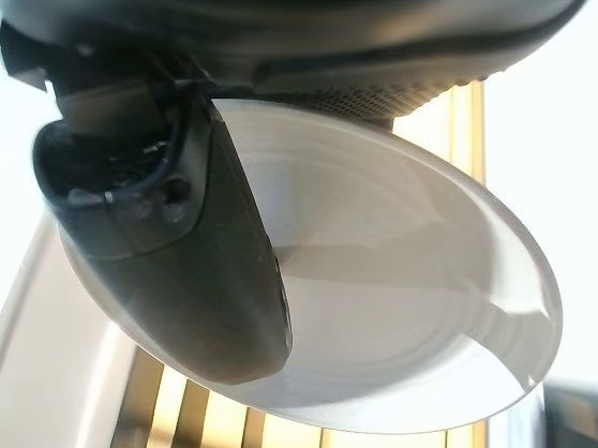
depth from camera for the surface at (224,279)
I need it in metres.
0.07 metres
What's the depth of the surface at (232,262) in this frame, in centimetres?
7 centimetres
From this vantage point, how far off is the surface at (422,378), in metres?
0.16 metres
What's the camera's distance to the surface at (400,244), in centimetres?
13 centimetres
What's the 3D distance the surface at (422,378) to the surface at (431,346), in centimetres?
2 centimetres
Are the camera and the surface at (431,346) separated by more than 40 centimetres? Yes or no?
no
